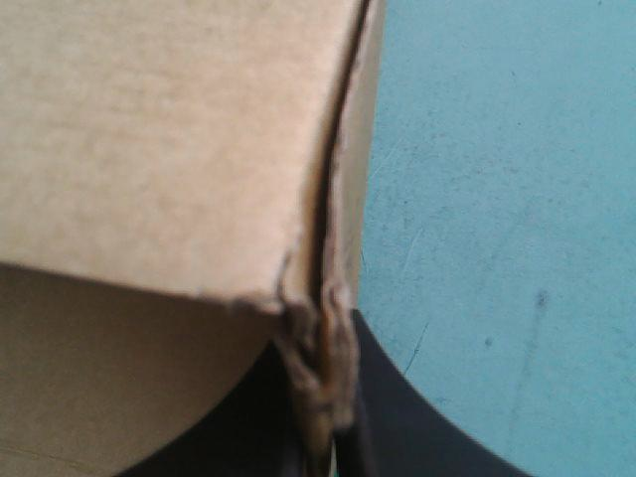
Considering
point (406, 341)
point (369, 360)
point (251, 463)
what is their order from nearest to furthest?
point (251, 463) < point (369, 360) < point (406, 341)

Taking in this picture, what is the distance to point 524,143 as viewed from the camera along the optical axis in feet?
0.977

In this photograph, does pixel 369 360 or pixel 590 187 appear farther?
pixel 590 187

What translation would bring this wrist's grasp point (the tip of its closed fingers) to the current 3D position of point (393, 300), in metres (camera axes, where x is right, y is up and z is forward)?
(0.040, -0.014, 0.141)

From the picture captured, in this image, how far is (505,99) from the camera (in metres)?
0.309

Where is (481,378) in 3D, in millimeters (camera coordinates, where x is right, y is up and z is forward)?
(83, -82, 248)

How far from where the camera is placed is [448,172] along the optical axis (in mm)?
290

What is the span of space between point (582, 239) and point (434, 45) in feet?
0.504

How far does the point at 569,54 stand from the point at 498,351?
0.201m

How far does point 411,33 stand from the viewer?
0.331 m

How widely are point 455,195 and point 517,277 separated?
5.6 centimetres

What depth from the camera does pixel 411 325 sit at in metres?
0.258

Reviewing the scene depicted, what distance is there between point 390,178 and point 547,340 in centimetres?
11.9

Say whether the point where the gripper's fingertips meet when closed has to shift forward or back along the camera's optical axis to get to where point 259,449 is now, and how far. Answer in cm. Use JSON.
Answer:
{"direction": "back", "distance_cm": 5.7}

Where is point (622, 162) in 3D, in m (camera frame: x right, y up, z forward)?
(0.180, 0.031, 0.292)

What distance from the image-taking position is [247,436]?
68 mm

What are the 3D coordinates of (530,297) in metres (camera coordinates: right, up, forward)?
(0.113, -0.044, 0.262)

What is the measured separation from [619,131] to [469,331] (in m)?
0.158

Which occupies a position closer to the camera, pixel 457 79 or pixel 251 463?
pixel 251 463

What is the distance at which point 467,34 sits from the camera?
330 mm

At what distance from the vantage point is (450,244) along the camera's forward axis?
274 mm

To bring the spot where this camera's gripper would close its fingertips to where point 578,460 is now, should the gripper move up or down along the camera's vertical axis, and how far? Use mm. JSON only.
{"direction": "down", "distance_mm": 84}

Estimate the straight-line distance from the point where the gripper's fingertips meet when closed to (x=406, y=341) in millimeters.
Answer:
144

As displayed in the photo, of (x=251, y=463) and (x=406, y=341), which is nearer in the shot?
(x=251, y=463)

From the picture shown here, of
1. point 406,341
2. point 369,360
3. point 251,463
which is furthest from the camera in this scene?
point 406,341

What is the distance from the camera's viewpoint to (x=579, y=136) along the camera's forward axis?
0.982 feet

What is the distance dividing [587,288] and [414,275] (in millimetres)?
91
